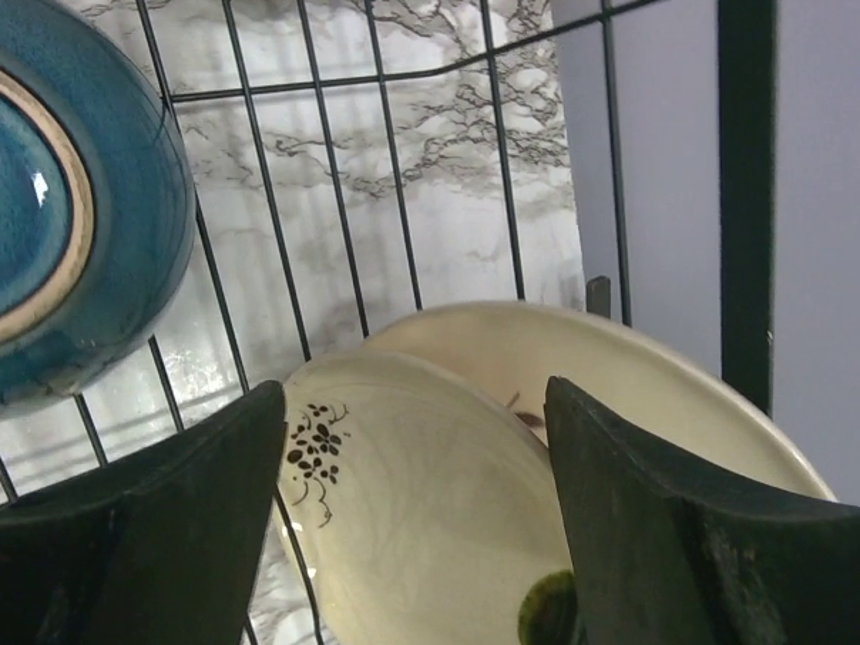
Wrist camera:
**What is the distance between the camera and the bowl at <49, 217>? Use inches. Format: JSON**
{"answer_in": 4.5}

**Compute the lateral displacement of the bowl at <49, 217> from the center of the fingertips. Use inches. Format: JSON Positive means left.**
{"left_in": 2.9}

